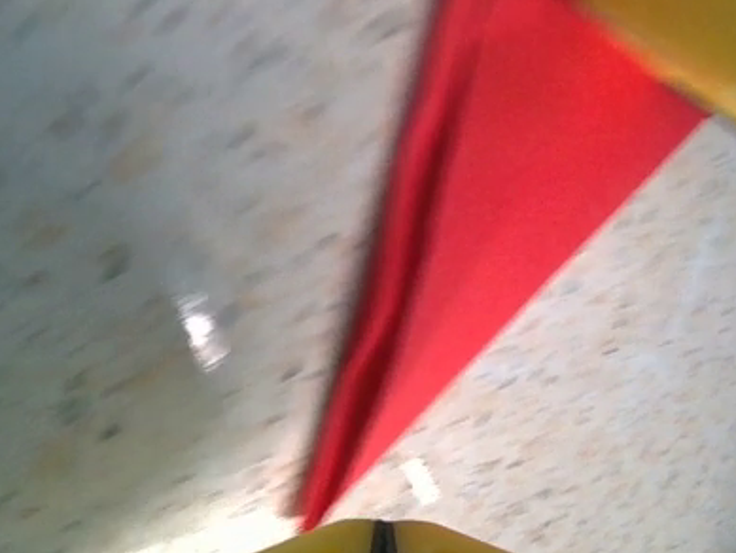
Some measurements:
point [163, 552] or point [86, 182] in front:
Point [86, 182]
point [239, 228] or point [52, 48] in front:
Point [52, 48]
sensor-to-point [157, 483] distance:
96 millimetres
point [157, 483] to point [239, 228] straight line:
35 millimetres
